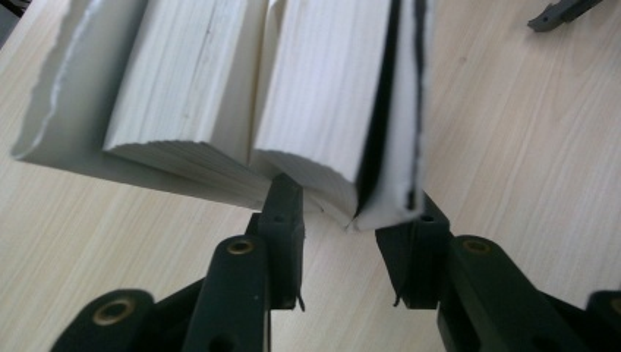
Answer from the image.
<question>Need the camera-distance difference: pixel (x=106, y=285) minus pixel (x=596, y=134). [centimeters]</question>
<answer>3.5 cm</answer>
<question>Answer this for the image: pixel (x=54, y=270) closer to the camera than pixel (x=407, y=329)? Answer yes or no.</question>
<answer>no</answer>
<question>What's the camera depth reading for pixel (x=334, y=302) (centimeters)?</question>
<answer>23.6 cm</answer>
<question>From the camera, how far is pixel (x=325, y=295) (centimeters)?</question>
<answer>23.8 cm</answer>
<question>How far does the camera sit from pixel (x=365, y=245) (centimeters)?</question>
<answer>24.1 cm</answer>
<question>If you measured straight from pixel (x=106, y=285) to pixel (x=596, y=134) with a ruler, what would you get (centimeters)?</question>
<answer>40.0 cm</answer>
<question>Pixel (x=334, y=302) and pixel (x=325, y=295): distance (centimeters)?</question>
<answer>0.8 cm</answer>
